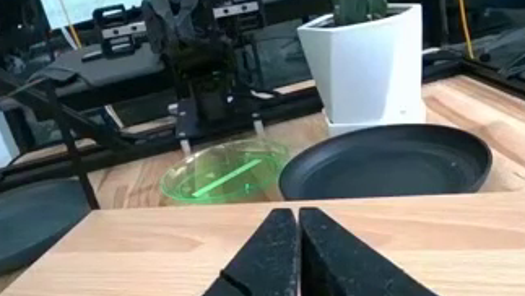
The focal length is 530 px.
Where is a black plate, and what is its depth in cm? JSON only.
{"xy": [408, 160], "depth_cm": 55.1}
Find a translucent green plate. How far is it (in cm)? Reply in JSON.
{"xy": [228, 173], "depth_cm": 62.8}
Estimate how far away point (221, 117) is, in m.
0.77
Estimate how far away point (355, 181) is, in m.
0.53
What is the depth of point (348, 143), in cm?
58.5
